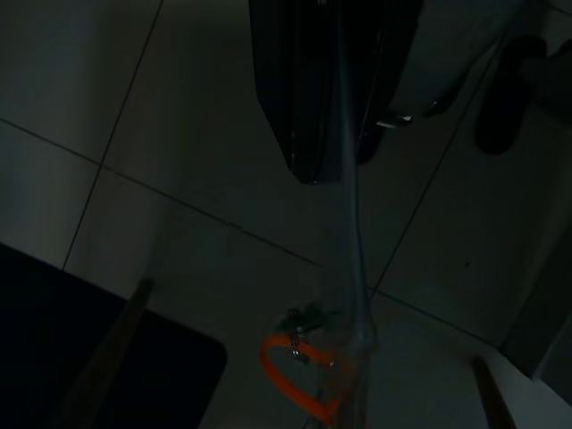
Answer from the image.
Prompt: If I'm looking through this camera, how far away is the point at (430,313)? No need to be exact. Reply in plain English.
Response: Roughly 72 centimetres from the viewpoint.

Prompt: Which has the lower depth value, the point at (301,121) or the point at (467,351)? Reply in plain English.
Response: The point at (301,121) sits closer.

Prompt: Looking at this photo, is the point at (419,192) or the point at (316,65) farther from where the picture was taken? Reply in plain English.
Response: My answer is the point at (419,192).

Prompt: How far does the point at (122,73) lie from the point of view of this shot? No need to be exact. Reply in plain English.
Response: I'd say 69 centimetres.

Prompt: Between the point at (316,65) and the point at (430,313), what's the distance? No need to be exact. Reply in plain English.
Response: About 74 centimetres apart.

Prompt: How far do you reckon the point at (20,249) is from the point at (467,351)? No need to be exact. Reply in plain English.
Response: approx 98 centimetres

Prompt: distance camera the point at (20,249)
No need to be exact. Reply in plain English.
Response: Approximately 76 centimetres.

